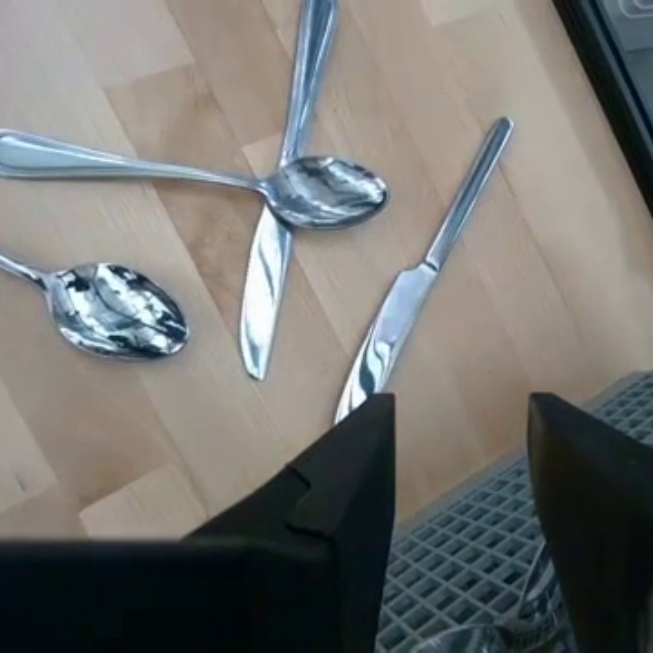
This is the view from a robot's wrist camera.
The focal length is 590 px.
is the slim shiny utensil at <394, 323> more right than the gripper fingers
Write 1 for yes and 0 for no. 0
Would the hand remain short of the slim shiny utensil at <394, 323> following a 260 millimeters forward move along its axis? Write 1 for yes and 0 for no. 0
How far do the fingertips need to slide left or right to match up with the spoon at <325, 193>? 52 millimeters to the left
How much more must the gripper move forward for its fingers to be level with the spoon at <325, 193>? around 197 millimeters
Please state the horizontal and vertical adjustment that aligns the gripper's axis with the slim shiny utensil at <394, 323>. 19 millimeters to the left, 57 millimeters down
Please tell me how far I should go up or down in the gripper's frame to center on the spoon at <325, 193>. 13 millimeters up
